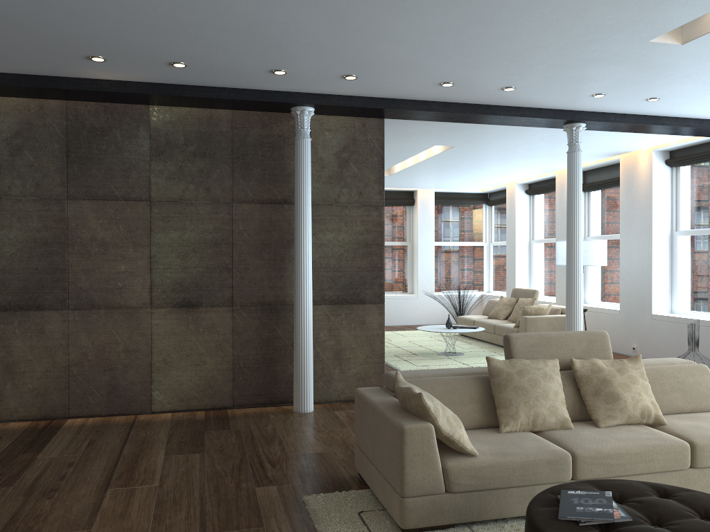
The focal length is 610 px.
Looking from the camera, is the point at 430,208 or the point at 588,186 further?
the point at 430,208

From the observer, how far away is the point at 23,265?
550cm

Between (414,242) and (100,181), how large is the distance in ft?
29.3

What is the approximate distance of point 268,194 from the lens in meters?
6.04

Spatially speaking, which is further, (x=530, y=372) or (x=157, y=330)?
(x=157, y=330)

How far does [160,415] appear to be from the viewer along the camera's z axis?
5.74 m

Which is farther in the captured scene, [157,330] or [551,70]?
[157,330]

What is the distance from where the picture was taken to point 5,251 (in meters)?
5.47

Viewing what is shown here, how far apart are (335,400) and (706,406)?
3.30 metres

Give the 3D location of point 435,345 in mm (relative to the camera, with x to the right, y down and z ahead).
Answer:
(1341, 1330, 10297)

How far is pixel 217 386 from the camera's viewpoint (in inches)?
234

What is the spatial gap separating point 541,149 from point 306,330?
4748 mm

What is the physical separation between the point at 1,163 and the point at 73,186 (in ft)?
2.05

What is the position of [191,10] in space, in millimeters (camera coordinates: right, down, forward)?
(-1017, -1585, 3814)

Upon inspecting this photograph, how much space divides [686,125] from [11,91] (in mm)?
6706

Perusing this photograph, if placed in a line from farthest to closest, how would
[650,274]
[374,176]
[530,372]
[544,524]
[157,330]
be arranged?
[650,274] > [374,176] > [157,330] > [530,372] > [544,524]

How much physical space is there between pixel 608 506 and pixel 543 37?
10.2 ft

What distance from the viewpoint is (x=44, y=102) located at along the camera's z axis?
5.54m

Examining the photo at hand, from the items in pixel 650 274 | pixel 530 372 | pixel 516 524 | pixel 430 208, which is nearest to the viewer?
pixel 516 524

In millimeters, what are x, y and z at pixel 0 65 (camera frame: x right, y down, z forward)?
(-2814, -1592, 4878)

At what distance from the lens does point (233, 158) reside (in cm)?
595

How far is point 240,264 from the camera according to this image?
19.6ft

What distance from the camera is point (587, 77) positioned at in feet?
17.1
